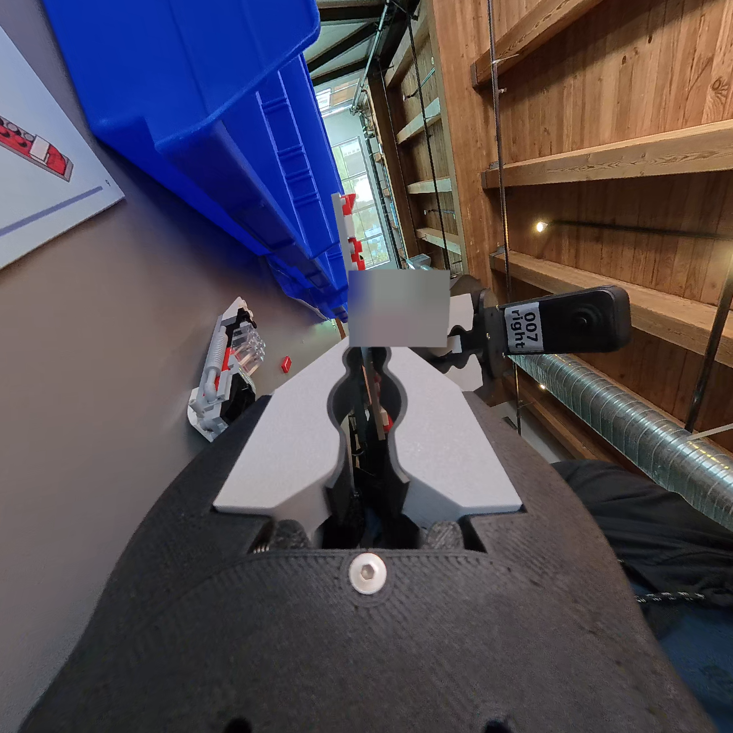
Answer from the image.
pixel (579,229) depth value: 3451 mm
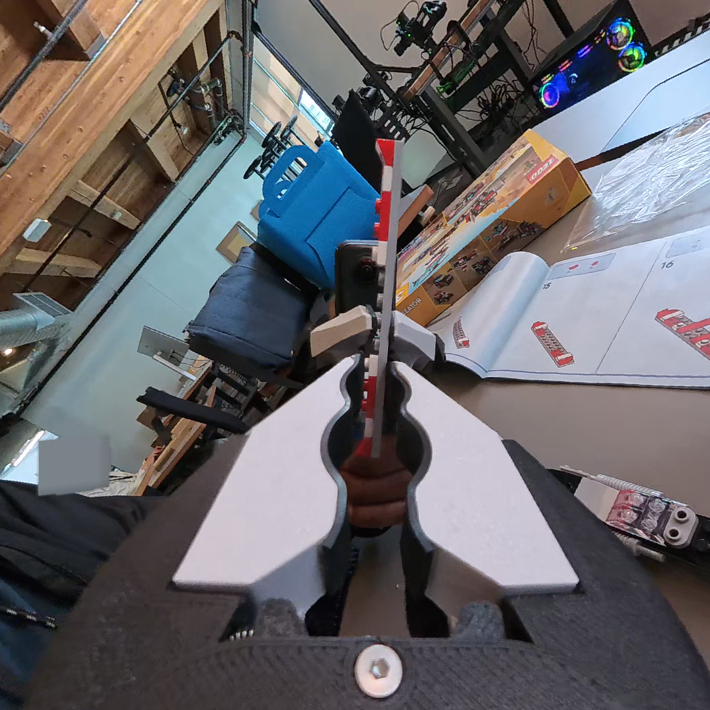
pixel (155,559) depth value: 66 mm
